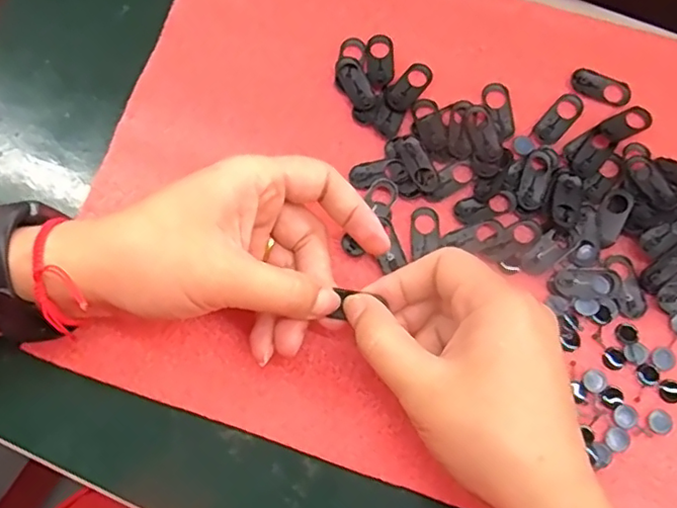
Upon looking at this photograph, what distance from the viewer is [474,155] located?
0.990 ft

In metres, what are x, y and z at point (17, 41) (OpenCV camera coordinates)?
(-0.183, -0.121, 0.333)

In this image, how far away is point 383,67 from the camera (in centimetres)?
31.8

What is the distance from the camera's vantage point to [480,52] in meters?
0.320

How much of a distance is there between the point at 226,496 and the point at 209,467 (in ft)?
0.051

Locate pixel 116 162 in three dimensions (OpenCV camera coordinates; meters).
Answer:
(-0.117, -0.048, 0.310)

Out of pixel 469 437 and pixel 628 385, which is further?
pixel 628 385

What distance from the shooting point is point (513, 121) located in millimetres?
311

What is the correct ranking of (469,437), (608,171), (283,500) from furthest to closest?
(608,171) → (283,500) → (469,437)

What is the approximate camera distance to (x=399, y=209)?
299mm

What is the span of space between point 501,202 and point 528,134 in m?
0.043

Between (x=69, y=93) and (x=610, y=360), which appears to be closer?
(x=610, y=360)

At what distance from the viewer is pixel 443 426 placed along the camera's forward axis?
0.702 ft

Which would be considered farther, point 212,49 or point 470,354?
point 212,49

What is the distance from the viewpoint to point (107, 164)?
1.017ft

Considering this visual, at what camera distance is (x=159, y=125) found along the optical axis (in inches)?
12.31

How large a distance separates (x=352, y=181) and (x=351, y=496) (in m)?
0.153

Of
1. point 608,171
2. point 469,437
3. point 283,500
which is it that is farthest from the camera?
point 608,171

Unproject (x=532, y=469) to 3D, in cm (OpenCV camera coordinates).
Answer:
(6.7, 7.4, 20.2)

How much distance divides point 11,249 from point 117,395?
0.305 feet

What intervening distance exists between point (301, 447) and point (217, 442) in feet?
0.138

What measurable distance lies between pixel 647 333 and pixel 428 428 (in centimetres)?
13.6

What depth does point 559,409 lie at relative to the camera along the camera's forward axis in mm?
208
